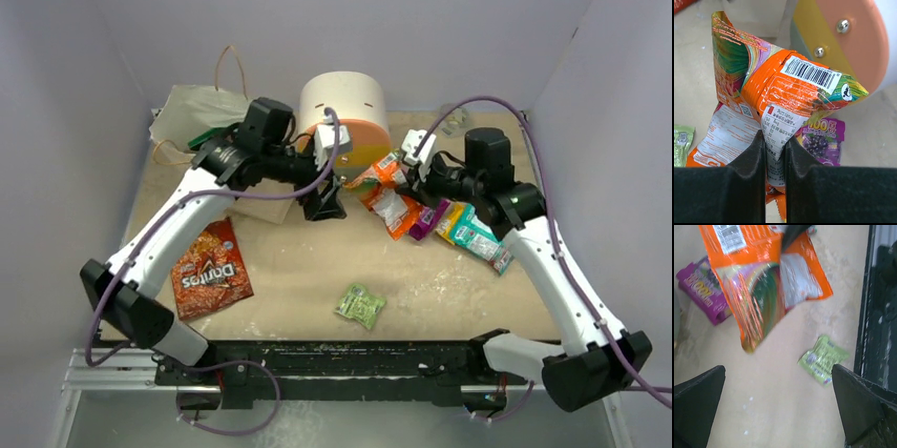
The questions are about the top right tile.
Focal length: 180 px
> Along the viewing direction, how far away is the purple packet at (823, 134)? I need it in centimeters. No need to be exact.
39 cm
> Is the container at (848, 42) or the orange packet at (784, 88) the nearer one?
The orange packet
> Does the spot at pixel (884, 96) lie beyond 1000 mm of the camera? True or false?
False
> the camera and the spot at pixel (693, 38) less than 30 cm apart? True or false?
False
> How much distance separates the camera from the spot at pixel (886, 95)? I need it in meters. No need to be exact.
0.54 m
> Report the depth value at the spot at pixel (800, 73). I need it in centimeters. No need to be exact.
12 cm
